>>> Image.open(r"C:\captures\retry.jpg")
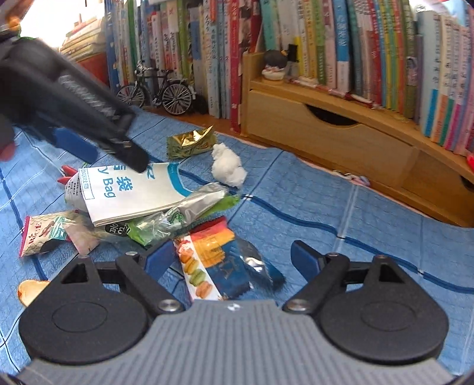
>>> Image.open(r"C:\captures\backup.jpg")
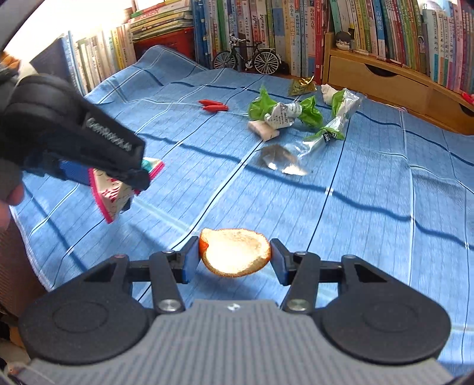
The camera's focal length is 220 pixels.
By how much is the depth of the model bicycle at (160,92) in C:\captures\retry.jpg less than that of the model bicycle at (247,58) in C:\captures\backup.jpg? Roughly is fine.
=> 11 cm
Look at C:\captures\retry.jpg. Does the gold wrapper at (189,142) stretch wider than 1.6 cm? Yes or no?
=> yes
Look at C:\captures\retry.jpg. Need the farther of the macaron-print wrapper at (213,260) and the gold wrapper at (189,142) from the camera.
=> the gold wrapper
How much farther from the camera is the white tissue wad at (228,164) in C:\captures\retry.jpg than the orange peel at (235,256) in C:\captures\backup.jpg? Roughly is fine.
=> 13 cm
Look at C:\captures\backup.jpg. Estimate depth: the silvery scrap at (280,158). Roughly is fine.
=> 26 cm
